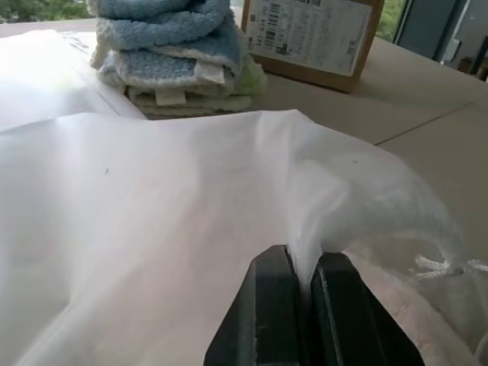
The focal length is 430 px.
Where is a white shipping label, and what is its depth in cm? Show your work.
Pixel: (298, 26)
Endpoints: (249, 15), (363, 41)
Apparent span = √((363 - 249)² + (41 - 15)²) = 117 px
Actual span ≈ 12.2 cm
Distance = focal length × actual span / apparent span = 430 × 12.2 / 117 = 44.8 cm
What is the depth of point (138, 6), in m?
0.341
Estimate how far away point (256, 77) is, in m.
0.404
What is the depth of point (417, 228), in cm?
11.2
